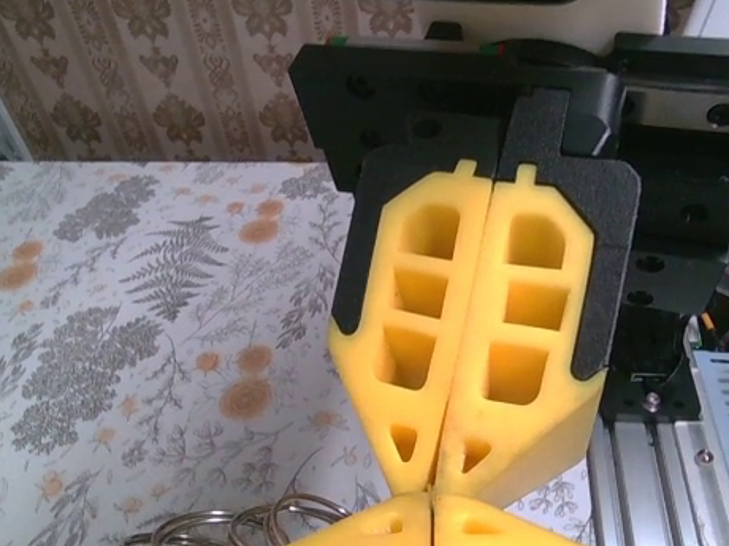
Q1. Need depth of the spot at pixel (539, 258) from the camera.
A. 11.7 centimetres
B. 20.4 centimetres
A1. A. 11.7 centimetres

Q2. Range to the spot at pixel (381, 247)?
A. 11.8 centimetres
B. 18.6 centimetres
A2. A. 11.8 centimetres

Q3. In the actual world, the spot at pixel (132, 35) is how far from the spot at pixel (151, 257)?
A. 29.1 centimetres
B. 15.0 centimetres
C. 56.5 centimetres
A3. A. 29.1 centimetres

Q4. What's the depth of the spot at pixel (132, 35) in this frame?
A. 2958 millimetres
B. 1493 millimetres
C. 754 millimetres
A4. C. 754 millimetres

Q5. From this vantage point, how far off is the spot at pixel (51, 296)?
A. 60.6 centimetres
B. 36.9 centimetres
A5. A. 60.6 centimetres

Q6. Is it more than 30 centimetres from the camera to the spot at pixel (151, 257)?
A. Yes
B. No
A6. A. Yes

